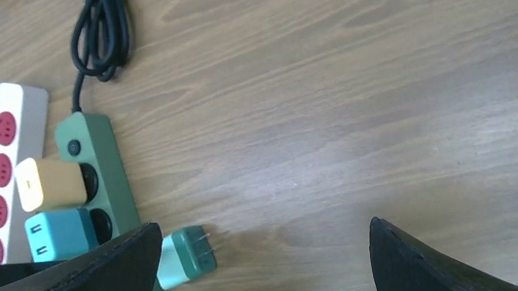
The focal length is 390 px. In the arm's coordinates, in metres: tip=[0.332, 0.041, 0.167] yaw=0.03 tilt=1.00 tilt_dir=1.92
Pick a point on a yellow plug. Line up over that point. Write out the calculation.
Yellow plug: pixel (49, 182)
Spot straight below the gripper: (357, 214)
Gap right in the picture ≈ -0.237 m
Gap up in the picture ≈ 0.027 m
Picture right, in the arm's axes = (cos(yaw), sin(yaw)) = (cos(0.03), sin(0.03)) = (1.000, 0.030)
Picture up, in the arm's axes = (-sin(yaw), cos(yaw)) = (-0.030, 1.000)
Move = gap right × picture right + gap up × picture up = -0.237 × (1.000, 0.030) + 0.027 × (-0.030, 1.000) = (-0.238, 0.020) m
Target = tip + move = (0.332, 0.041) + (-0.238, 0.020) = (0.094, 0.061) m
Length of the move = √((-0.238)² + 0.020²) = 0.239 m
Lined up already (within 0.02 m)? 0.239 ≥ 0.02, so no
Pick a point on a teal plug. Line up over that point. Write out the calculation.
Teal plug: pixel (60, 231)
Spot straight below the gripper: (357, 214)
Gap right in the picture ≈ -0.222 m
Gap up in the picture ≈ -0.012 m
Picture right, in the arm's axes = (cos(yaw), sin(yaw)) = (cos(0.03), sin(0.03)) = (1.000, 0.030)
Picture up, in the arm's axes = (-sin(yaw), cos(yaw)) = (-0.030, 1.000)
Move = gap right × picture right + gap up × picture up = -0.222 × (1.000, 0.030) + (-0.012) × (-0.030, 1.000) = (-0.222, -0.019) m
Target = tip + move = (0.332, 0.041) + (-0.222, -0.019) = (0.110, 0.022) m
Length of the move = √((-0.222)² + (-0.019)²) = 0.223 m
Lined up already (within 0.02 m)? 0.223 ≥ 0.02, so no
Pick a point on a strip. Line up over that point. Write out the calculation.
Strip: pixel (110, 191)
Spot straight below the gripper: (357, 214)
Gap right in the picture ≈ -0.216 m
Gap up in the picture ≈ 0.021 m
Picture right, in the arm's axes = (cos(yaw), sin(yaw)) = (cos(0.03), sin(0.03)) = (1.000, 0.030)
Picture up, in the arm's axes = (-sin(yaw), cos(yaw)) = (-0.030, 1.000)
Move = gap right × picture right + gap up × picture up = -0.216 × (1.000, 0.030) + 0.021 × (-0.030, 1.000) = (-0.217, 0.015) m
Target = tip + move = (0.332, 0.041) + (-0.217, 0.015) = (0.115, 0.056) m
Length of the move = √((-0.217)² + 0.015²) = 0.218 m
Lined up already (within 0.02 m)? 0.218 ≥ 0.02, so no
